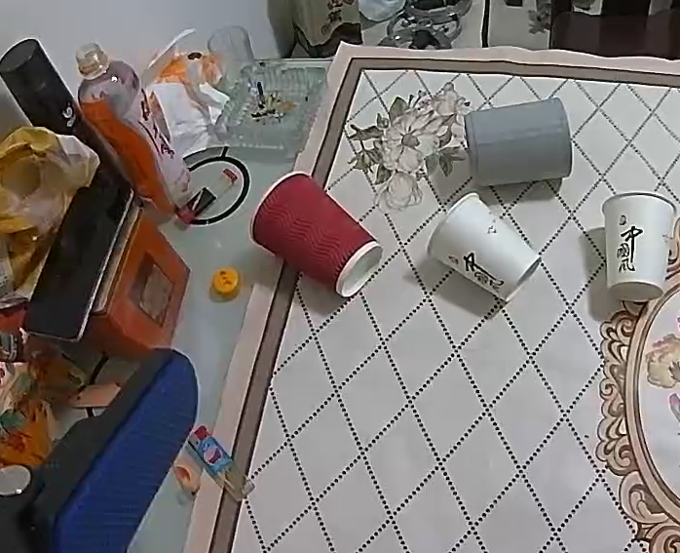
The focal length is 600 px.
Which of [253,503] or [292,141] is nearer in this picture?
[253,503]

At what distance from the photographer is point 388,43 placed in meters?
1.229

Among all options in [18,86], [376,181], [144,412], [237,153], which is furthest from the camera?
[237,153]

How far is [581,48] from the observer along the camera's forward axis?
1.191 meters

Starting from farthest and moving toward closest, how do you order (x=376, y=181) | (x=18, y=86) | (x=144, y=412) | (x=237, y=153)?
(x=237, y=153) > (x=376, y=181) > (x=18, y=86) > (x=144, y=412)

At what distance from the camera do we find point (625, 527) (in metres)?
0.432

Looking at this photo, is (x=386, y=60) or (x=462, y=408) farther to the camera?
(x=386, y=60)

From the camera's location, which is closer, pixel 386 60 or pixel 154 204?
pixel 154 204

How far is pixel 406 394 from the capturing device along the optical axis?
536 millimetres

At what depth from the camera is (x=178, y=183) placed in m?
0.674

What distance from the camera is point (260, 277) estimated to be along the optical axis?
2.065 feet

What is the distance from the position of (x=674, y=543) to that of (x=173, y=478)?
1.472ft

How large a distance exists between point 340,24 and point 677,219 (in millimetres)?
860

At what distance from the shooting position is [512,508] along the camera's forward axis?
464 millimetres

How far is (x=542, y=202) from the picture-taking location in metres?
0.604

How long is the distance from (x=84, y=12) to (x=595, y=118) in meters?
0.642

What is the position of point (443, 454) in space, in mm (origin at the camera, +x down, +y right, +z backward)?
(156, 85, -502)

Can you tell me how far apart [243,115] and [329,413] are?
0.400 metres

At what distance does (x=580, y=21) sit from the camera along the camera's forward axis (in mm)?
1239

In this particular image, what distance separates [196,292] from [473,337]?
29.7cm

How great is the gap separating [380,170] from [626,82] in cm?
33.4

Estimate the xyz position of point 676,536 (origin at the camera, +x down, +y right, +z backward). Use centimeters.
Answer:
(23.3, 26.8, -41.5)

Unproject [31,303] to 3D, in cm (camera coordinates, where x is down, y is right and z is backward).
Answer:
(3.5, -29.0, -51.0)
